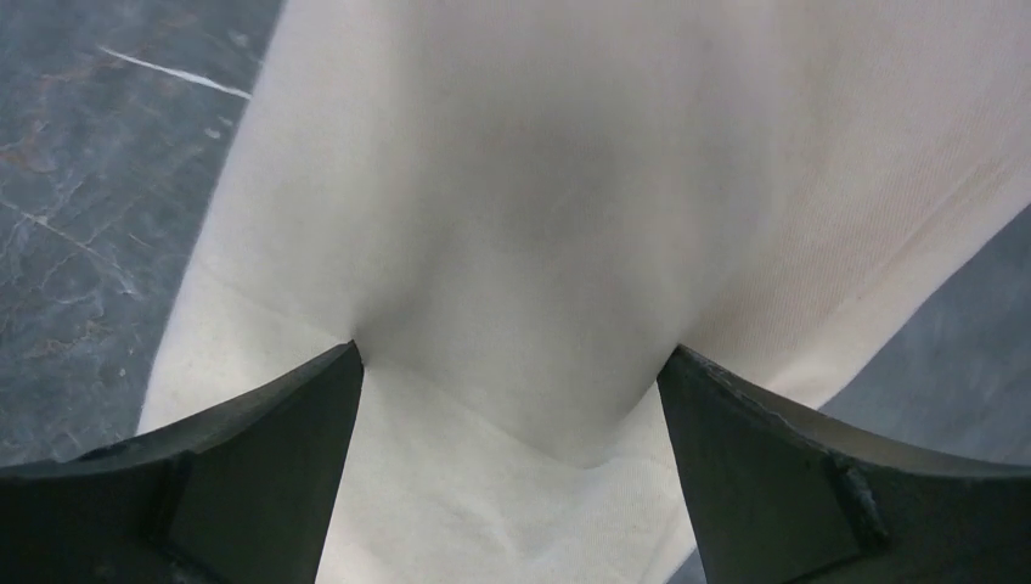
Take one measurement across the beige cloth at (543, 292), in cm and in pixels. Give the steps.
Real size: about 26.3 cm
Edges: (180, 292), (930, 292)
Size in the image = 930 - 180 = 750 px
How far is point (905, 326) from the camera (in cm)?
16.9
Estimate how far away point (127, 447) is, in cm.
7.7
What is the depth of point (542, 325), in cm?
17.1
